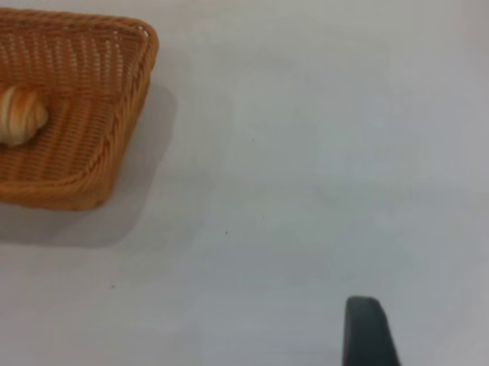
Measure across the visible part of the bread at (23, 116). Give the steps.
Physical size: about 5.2 cm
Endpoints: (23, 88), (23, 142)
Size in the image = 142 - 88 = 54 px
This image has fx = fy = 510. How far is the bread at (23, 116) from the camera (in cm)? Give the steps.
Depth = focal length * physical size / size in the image = 510 * 5.2 / 54 = 49.1 cm
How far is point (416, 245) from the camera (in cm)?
47.2
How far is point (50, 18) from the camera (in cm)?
49.7
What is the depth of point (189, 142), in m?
0.530
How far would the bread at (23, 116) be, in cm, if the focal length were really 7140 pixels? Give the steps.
Depth = focal length * physical size / size in the image = 7140 * 5.2 / 54 = 687.6 cm
